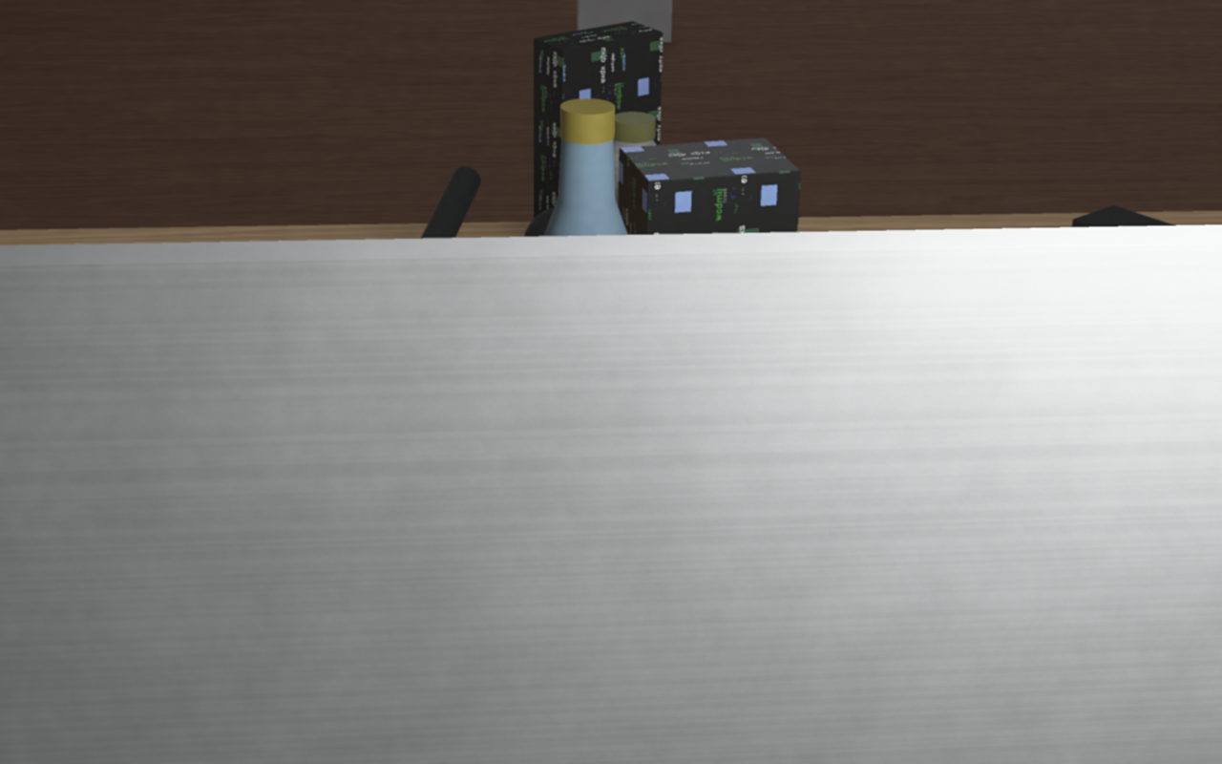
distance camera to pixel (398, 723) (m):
0.82
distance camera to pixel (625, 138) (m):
1.44
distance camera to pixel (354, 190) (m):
3.77
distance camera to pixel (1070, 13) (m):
5.00
